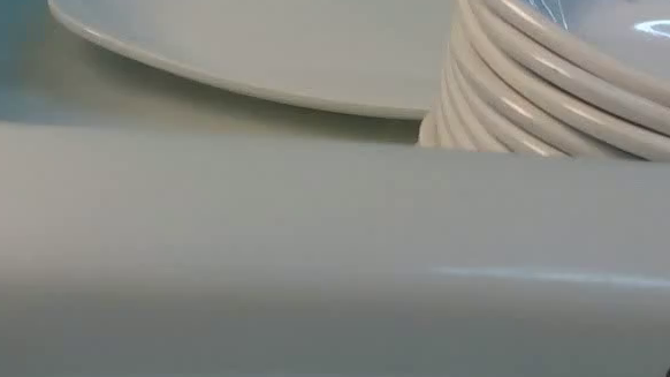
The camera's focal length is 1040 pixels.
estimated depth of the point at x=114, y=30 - 0.42 m.
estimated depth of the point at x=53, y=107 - 0.40 m.
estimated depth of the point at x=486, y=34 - 0.21 m.
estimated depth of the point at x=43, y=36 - 0.44 m.
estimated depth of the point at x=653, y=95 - 0.19 m.
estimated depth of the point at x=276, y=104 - 0.41 m.
